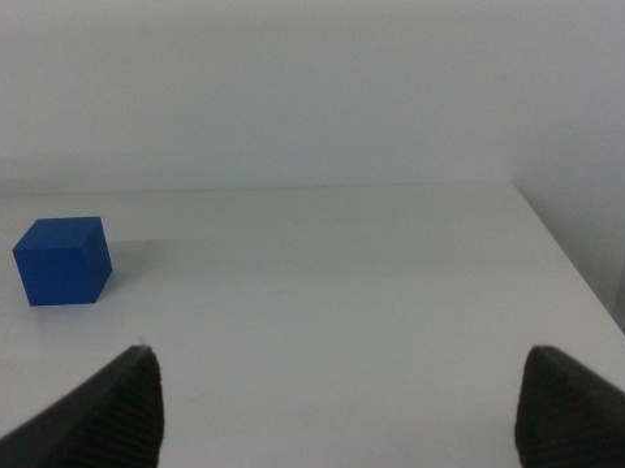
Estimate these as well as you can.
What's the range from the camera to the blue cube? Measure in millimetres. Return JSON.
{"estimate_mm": 433}

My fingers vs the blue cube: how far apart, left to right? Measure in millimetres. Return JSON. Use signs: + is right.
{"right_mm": -186}

